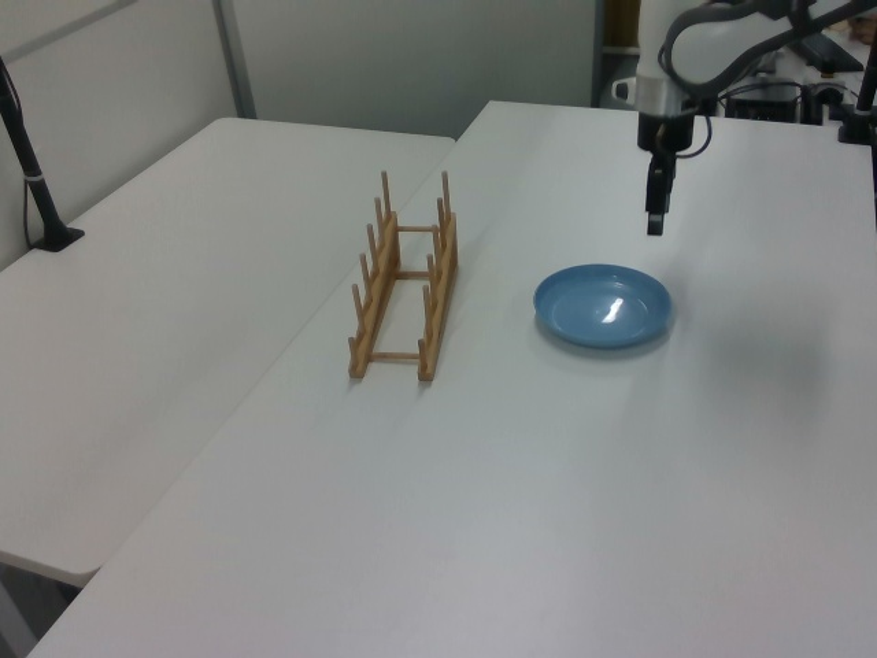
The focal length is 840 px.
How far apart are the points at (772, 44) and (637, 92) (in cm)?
22.9
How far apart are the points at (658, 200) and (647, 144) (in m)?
0.133
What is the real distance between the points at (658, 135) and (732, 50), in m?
0.202
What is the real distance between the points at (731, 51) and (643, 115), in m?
0.222
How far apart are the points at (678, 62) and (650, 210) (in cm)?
23.2
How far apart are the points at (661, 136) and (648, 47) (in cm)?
11.9
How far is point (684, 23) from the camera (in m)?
0.972
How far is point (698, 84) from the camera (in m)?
0.982
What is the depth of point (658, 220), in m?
1.180
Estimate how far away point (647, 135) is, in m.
1.147
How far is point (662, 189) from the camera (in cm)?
114.0
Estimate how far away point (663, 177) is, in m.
1.132
